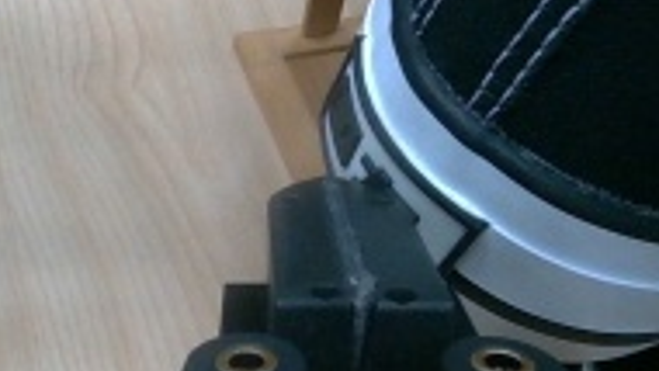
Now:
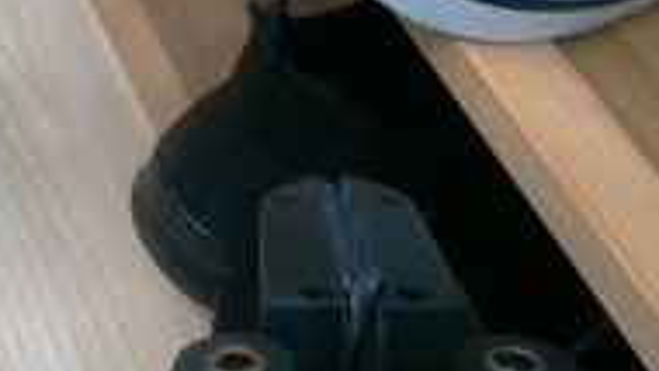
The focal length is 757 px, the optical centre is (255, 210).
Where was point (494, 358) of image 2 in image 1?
on the gripper
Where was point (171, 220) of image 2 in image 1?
hidden
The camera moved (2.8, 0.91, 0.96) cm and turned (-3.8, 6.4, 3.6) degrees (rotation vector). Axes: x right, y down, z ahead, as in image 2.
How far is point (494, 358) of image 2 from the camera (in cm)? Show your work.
Same point in image 1: it moves with the camera, so can't triangulate
Estimated depth ≈ 7.4 cm
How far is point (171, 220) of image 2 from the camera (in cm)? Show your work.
Same point in image 1: hidden, so can't triangulate
Estimated depth ≈ 27.2 cm
